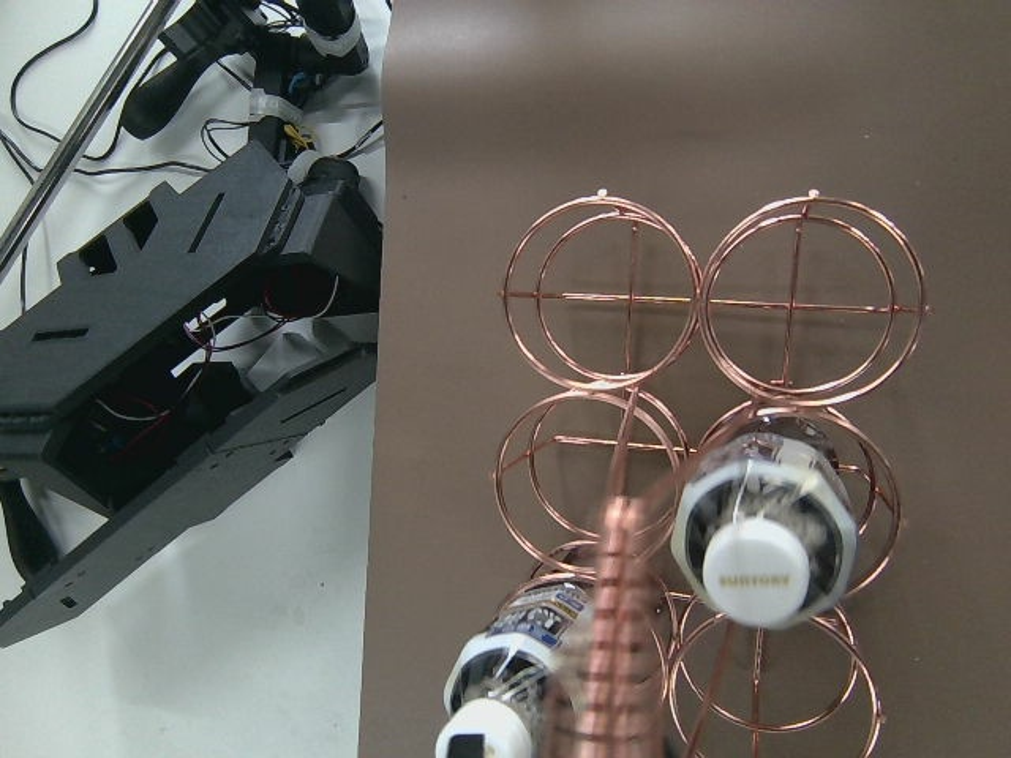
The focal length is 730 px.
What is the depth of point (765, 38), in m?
0.414
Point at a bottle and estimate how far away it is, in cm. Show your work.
Location: (763, 544)
Edge pixels: (681, 567), (846, 491)
Apparent span = sqrt((846 - 681)^2 + (567 - 491)^2) = 182 px
True span ≈ 6.6 cm
Depth = focal length * true span / apparent span = 730 * 6.6 / 182 = 26.5 cm
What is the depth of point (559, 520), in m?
0.452
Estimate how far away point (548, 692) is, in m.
0.295
